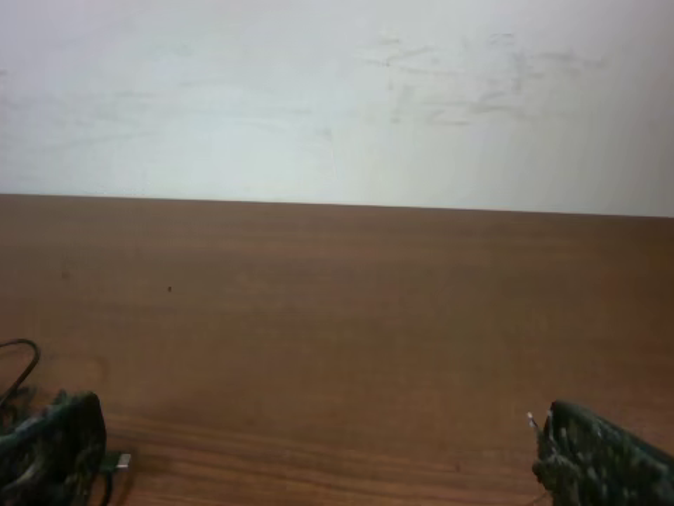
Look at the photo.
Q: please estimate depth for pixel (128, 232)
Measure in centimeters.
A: 56.0
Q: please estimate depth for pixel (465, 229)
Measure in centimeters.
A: 56.2
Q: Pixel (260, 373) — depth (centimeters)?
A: 34.9
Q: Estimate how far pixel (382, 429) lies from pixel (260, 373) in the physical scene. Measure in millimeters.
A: 103
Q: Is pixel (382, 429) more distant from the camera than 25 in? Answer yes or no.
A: no
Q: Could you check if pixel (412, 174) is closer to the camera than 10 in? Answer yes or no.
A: no
